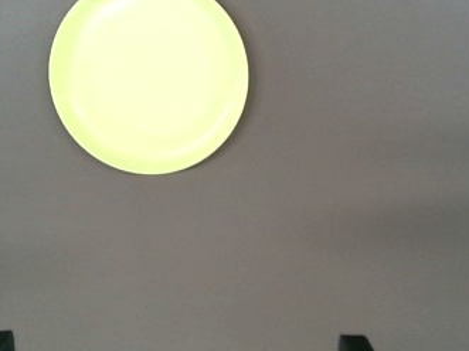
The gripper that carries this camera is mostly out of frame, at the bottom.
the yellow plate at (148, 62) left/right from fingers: 5.2 cm left.
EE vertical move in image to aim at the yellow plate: Up.
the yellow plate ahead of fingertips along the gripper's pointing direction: 36.7 cm.
